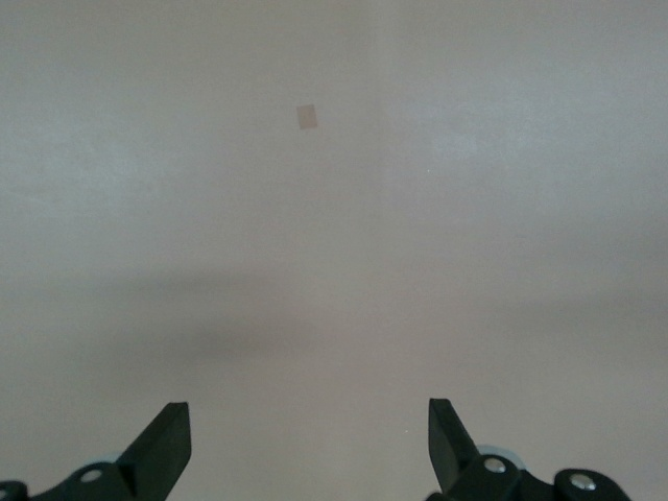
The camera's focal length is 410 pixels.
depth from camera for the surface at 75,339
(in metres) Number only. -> 0.578
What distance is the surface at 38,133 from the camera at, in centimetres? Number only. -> 52.8
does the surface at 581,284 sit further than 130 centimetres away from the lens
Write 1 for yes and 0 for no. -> 0
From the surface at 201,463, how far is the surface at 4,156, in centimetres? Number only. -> 51.4
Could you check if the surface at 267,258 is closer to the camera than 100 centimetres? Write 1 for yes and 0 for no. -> 1
